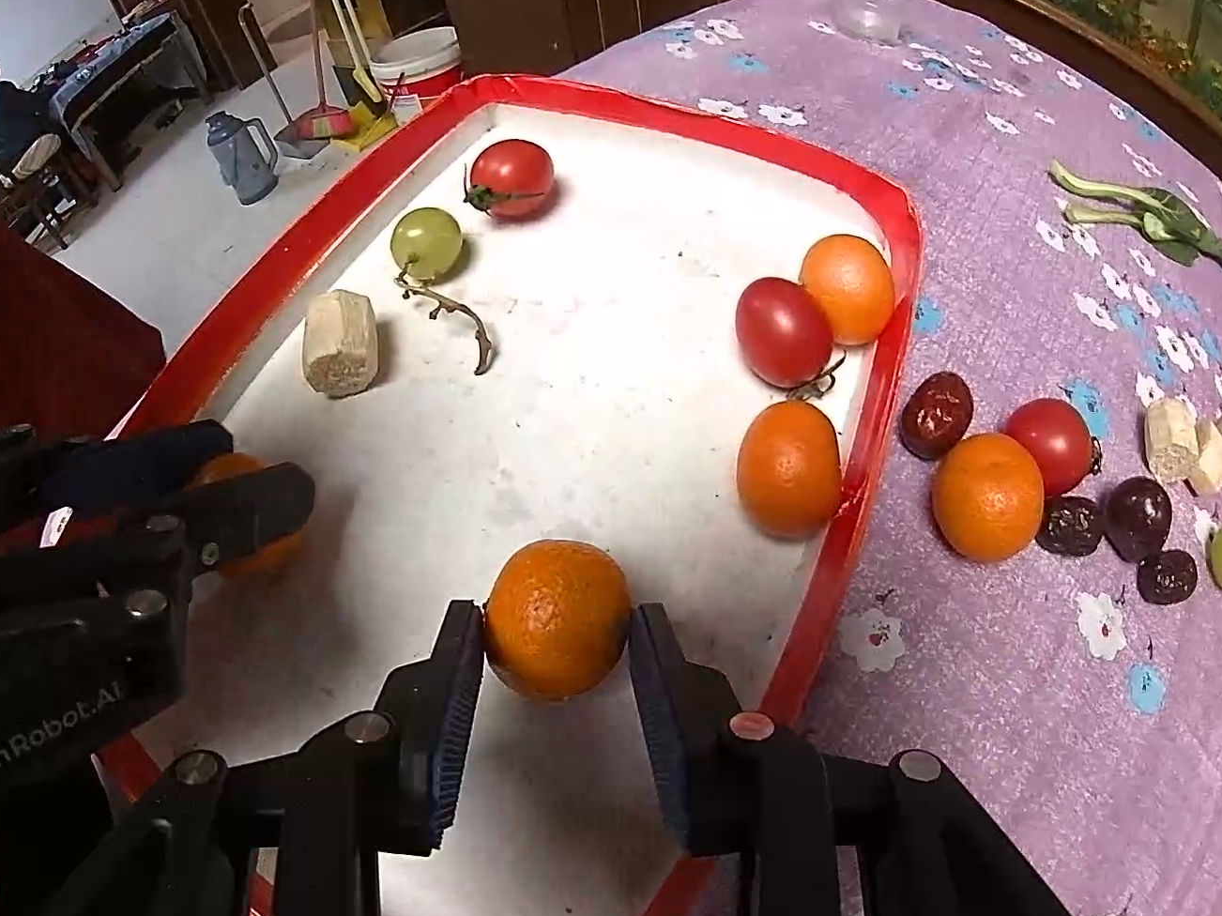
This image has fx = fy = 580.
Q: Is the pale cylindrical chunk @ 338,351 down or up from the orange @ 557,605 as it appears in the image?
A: up
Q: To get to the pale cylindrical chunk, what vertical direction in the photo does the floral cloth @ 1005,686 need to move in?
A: up
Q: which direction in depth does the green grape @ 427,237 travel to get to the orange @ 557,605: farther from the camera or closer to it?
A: closer
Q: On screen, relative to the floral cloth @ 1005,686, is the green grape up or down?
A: up
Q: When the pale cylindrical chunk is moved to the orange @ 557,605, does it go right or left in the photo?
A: right
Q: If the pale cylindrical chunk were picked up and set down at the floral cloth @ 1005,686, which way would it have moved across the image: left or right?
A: right
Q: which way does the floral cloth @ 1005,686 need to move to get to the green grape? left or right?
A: left
